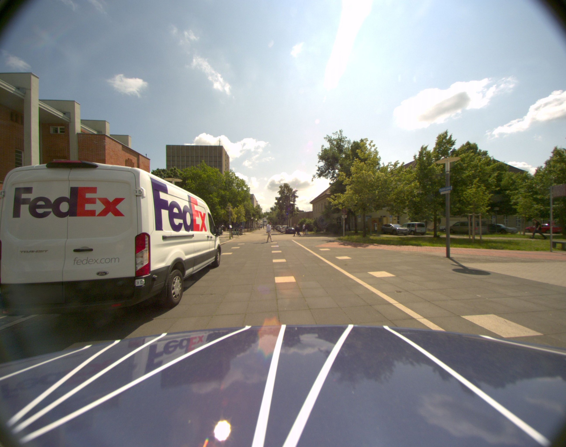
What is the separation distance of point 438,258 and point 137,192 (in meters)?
10.3

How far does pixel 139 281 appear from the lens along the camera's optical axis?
2.90m

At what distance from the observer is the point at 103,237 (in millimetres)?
2785

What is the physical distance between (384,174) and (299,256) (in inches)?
529

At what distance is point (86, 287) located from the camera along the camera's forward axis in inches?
105

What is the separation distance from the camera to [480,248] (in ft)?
36.4

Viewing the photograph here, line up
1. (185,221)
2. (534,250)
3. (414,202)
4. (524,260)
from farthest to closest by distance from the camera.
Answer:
(414,202) > (534,250) > (524,260) > (185,221)

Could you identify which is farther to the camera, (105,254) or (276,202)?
(276,202)

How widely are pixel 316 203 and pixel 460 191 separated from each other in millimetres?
35820

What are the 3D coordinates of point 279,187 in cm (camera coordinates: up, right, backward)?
(704, -89, -3684)

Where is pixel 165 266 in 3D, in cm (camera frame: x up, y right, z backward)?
(-74, -212, -356)

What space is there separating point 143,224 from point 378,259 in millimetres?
8410

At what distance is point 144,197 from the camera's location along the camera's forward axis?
3119mm

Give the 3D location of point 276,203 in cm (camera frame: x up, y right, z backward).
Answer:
(429, -153, -3821)

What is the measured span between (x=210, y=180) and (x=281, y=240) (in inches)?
1415

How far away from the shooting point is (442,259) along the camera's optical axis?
8.18 metres

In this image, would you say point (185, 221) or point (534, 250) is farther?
point (534, 250)

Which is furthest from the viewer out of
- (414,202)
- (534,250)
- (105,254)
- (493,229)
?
(493,229)

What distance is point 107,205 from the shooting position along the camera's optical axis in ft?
9.35

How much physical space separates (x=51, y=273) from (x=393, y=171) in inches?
759

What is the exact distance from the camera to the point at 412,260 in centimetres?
808

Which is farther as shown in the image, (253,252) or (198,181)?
(198,181)

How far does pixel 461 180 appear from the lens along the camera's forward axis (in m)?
16.5
